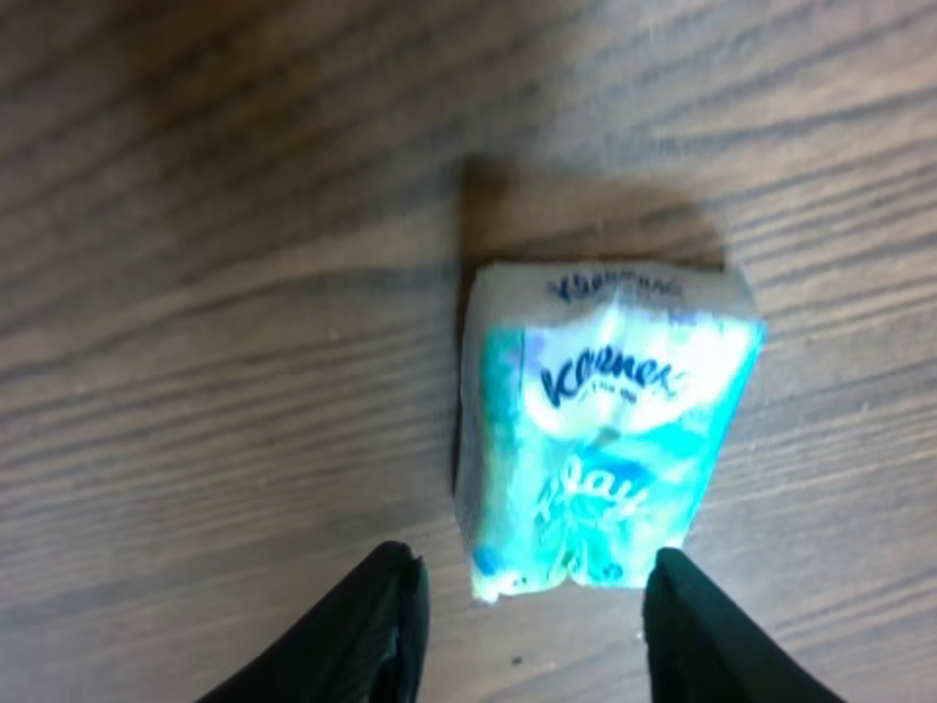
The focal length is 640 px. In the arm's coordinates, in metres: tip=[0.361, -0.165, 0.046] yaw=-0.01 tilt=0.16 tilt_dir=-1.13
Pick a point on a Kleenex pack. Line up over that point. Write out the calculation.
Kleenex pack: at (610, 344)
Going straight down, the gripper lands at: (512, 461)
Gap right in the picture ~ 0.017 m
Gap up in the picture ~ 0.023 m
Picture right, in the arm's axes = (cos(yaw), sin(yaw)) = (cos(-0.01), sin(-0.01)) = (1.000, -0.010)
Picture up, in the arm's axes = (-sin(yaw), cos(yaw)) = (0.010, 1.000)
Move = gap right * picture right + gap up * picture up = 0.017 * (1.000, -0.010) + 0.023 * (0.010, 1.000) = (0.017, 0.023) m
New position = tip + move = (0.361, -0.165) + (0.017, 0.023) = (0.378, -0.142) m
Distance to move = sqrt(0.017**2 + 0.023**2) = 0.029 m
Lined up before moving (within 0.02 m)? 0.029 >= 0.02, so no
